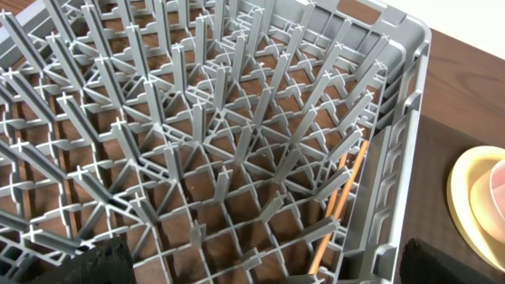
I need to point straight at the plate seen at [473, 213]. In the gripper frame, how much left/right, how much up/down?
Move the gripper 27.5 centimetres right and 16.9 centimetres down.
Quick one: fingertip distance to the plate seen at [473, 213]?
40.0 centimetres away.
